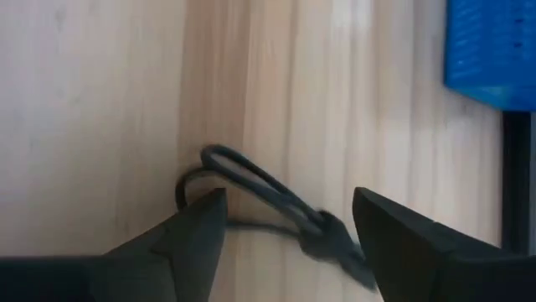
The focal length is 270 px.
Query: For a straight-on approach to the blue basket seen at [490, 45], what lateral and vertical repositioning does the gripper need first, in m? Leave out the unit. Count left and up as positive.
Result: [-0.124, 0.059]
Query: How much farther forward along the approach axis is the blue basket seen at [490, 45] than the fingertips, in m? Leave out the unit.
Result: 0.079
